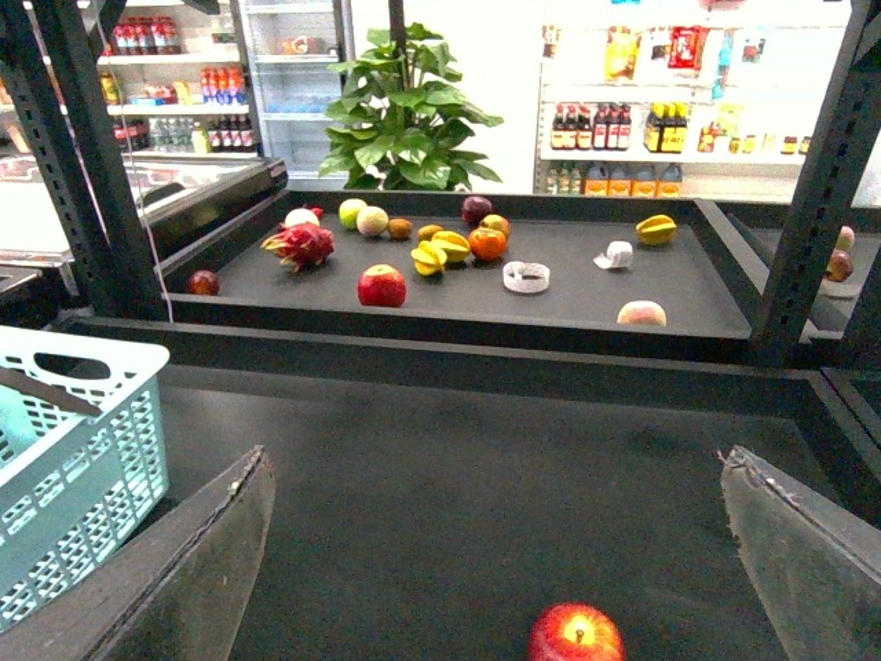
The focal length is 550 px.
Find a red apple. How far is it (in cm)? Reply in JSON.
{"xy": [576, 634], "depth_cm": 44.6}
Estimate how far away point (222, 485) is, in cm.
8.6
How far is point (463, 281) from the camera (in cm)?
119.3
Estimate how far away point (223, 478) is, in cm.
8.8
